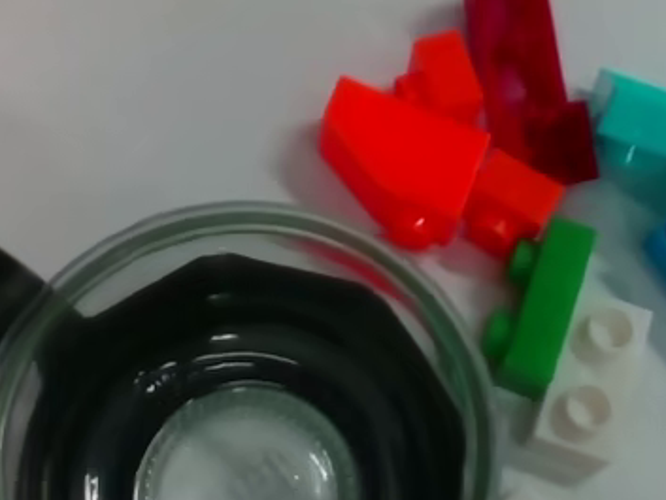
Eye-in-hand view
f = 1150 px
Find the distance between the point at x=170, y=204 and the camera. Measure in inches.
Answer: 9.1 in
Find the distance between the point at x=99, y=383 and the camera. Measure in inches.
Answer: 7.8 in
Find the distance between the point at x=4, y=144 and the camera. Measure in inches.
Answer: 9.2 in
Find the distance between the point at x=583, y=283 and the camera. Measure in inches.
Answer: 9.1 in
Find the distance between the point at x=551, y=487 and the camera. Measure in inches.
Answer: 8.6 in
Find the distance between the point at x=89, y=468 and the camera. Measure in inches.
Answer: 7.8 in
